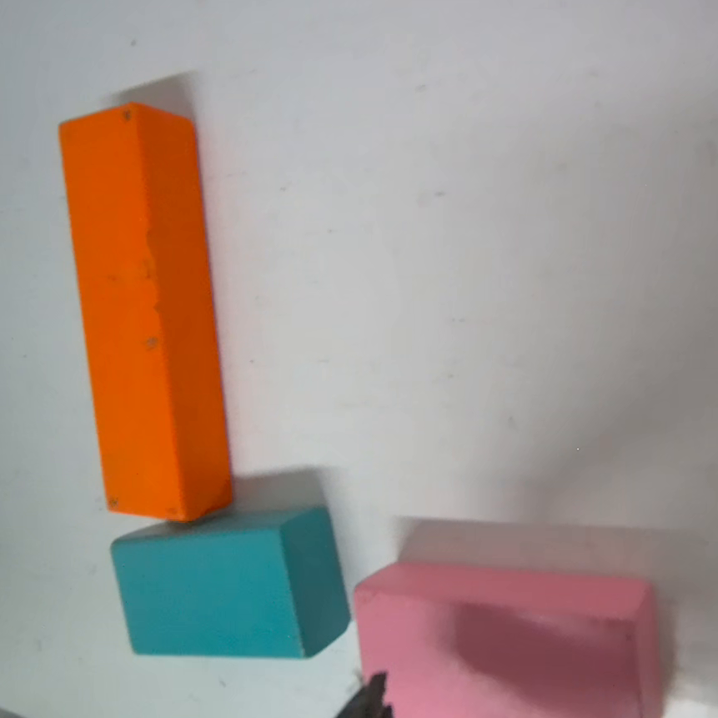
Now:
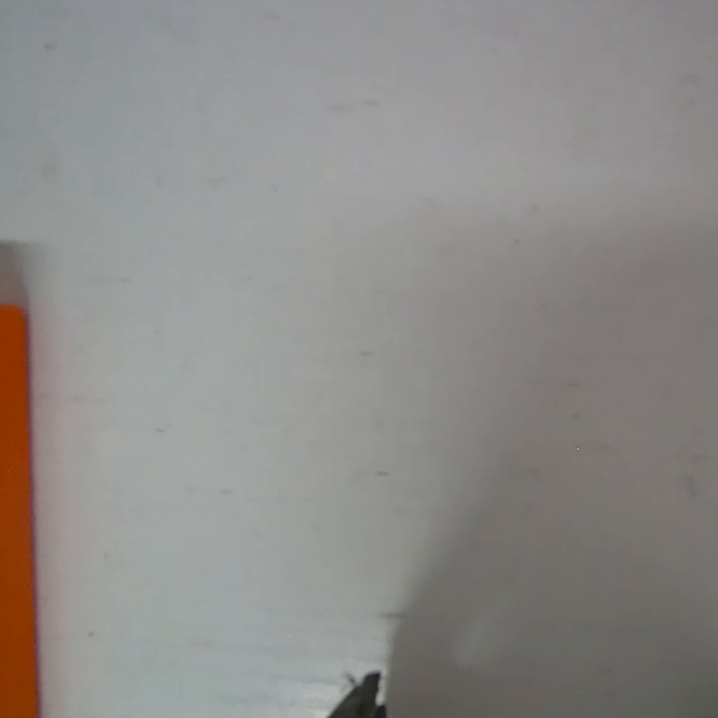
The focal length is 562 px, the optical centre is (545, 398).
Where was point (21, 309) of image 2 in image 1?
[190, 115]
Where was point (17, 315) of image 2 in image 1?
[188, 124]
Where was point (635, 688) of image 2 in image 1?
[674, 374]
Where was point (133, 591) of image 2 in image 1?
[277, 330]
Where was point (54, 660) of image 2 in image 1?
[232, 391]
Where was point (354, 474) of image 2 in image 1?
[421, 205]
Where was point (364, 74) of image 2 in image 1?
out of view
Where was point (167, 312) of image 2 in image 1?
[280, 96]
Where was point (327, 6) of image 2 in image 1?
out of view
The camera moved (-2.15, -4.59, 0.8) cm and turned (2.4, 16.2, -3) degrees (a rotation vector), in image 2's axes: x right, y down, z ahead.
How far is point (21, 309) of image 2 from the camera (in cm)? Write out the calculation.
In image 1: (190, 115)
Lens distortion: small, but non-square pixels can throw off triangulation
Depth ≈ 9.5 cm
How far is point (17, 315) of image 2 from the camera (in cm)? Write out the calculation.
In image 1: (188, 124)
Lens distortion: small, but non-square pixels can throw off triangulation
Depth ≈ 9.4 cm
